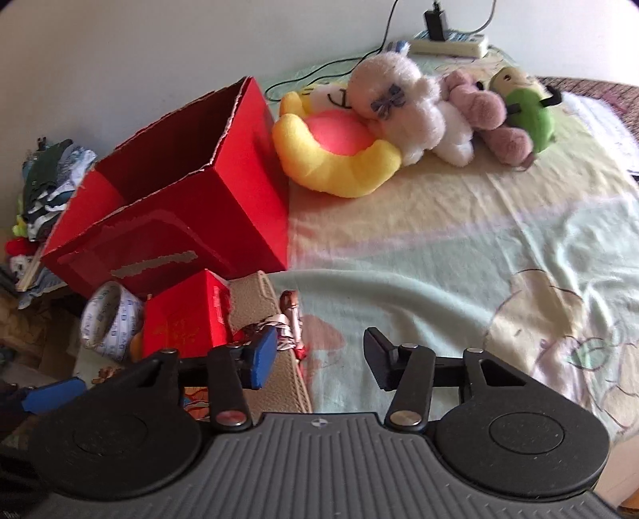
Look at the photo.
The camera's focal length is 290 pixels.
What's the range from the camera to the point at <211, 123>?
31.8 cm
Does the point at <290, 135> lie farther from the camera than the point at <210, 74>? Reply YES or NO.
NO
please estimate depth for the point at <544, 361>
16.4 cm
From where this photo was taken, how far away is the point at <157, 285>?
25.2 cm
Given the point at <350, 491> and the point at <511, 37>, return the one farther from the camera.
the point at <511, 37>
